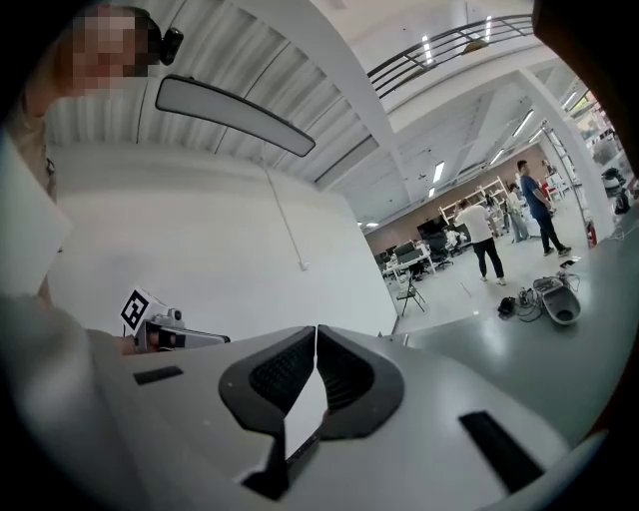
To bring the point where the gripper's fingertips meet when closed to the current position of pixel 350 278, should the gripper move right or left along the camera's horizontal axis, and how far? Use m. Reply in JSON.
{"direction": "right", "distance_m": 0.406}

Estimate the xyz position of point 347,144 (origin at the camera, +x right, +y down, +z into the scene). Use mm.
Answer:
(365, -1456, 1768)

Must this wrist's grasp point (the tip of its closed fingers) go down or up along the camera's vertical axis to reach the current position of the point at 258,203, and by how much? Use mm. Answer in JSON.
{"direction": "up", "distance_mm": 506}

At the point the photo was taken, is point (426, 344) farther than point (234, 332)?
Yes

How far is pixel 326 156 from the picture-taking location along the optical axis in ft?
6.15

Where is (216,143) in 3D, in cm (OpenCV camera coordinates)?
(-94.3, -98.1, 101.9)

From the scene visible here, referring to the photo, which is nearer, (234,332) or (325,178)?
(234,332)

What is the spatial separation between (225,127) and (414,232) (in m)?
5.99

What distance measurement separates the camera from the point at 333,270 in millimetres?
1755

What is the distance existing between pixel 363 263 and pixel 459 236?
17.269ft

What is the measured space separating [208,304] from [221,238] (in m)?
0.45

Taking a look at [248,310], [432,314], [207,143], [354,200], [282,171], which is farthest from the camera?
[354,200]

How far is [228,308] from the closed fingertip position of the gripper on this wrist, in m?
0.92

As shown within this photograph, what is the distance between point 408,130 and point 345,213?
1.71 metres

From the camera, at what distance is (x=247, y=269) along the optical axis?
3.233 ft

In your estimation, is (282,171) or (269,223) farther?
(282,171)

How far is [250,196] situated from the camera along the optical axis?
4.131 ft

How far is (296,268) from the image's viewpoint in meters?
1.34

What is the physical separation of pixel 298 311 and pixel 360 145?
223.7cm

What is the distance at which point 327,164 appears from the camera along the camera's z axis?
2048 millimetres

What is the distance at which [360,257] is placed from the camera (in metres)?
2.47

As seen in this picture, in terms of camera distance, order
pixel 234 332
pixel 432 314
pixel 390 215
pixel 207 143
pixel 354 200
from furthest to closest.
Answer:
pixel 390 215 > pixel 354 200 > pixel 432 314 > pixel 207 143 > pixel 234 332

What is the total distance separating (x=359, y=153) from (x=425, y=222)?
14.896 feet

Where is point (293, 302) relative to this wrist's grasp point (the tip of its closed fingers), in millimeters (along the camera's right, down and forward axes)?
(-215, 354, 1052)

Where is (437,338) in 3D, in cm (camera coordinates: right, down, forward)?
(130.5, 97.2, 129.6)

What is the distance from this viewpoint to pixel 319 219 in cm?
200.6

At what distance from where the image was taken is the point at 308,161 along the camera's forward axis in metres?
1.83
